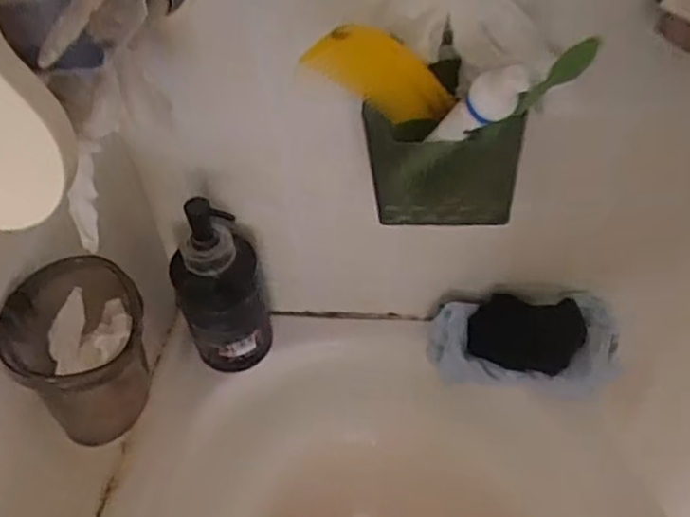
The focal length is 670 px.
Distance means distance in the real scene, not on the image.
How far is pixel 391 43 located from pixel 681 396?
0.735 meters

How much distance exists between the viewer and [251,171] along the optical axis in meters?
0.602

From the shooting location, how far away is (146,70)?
1.721 feet

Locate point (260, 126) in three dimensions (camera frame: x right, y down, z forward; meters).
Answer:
(-0.071, -0.110, 0.559)

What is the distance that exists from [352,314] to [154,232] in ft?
0.728

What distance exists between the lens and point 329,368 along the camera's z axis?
0.684 meters

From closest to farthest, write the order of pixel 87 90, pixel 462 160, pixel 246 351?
1. pixel 87 90
2. pixel 462 160
3. pixel 246 351

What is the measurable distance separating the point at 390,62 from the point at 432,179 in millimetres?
104

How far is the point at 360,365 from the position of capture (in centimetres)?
68.9

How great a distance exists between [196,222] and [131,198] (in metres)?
0.117

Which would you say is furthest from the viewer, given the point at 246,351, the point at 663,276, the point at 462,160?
the point at 663,276

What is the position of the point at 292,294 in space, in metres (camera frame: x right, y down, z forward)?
(-0.056, 0.038, 0.710)

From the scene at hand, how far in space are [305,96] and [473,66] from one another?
12.9cm

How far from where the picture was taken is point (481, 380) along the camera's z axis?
63.9 cm

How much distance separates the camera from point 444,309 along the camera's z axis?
2.153ft

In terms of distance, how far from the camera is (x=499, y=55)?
485 mm

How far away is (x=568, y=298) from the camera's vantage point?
64.6 centimetres

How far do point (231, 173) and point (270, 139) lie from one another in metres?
0.061

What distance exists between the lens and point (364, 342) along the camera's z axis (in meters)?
0.699

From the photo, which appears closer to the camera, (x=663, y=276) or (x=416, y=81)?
(x=416, y=81)

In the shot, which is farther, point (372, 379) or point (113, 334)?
point (372, 379)

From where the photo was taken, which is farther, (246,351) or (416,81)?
(246,351)

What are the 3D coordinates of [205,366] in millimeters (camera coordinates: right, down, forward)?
(-138, 107, 661)
